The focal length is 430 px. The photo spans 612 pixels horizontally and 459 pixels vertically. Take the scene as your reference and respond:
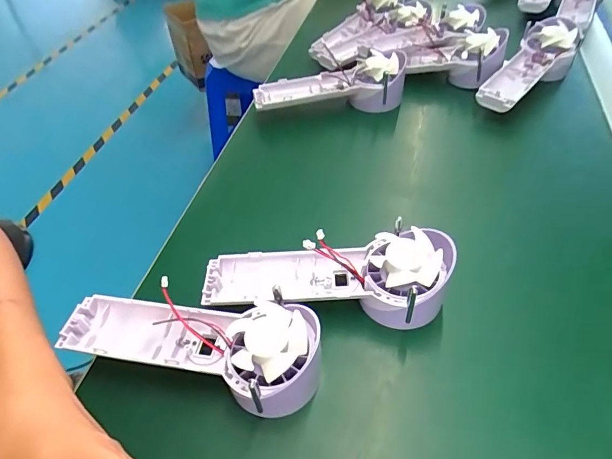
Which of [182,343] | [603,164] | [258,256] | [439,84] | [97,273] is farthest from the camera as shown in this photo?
[97,273]

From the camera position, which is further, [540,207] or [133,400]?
[540,207]

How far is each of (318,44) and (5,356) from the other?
0.463 metres

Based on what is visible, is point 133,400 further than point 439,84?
No

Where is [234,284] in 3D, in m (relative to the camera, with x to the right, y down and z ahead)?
(-0.054, 0.042, 0.323)

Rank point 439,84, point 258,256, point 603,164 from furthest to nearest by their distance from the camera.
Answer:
point 439,84 → point 603,164 → point 258,256

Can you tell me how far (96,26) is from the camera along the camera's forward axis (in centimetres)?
227.2

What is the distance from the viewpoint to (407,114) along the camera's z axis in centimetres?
48.2

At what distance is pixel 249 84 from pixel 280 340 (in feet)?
3.073

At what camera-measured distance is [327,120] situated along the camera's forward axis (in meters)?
0.507

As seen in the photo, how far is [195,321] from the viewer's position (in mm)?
286

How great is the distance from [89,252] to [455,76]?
7.407 feet

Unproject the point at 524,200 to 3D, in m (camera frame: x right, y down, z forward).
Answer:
(0.183, -0.025, 0.362)

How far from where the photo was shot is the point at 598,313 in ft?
1.003

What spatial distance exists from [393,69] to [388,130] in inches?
2.51

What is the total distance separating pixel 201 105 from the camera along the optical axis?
6.327ft

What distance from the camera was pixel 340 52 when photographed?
0.559 metres

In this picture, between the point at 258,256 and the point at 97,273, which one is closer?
the point at 258,256

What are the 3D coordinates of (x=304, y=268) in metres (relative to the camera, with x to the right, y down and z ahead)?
(-0.001, 0.029, 0.318)

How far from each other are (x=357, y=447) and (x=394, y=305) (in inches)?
3.53

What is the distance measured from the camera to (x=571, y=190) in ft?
1.251

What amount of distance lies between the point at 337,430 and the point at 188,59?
4.673 ft

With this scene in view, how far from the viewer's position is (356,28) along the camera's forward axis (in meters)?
0.566
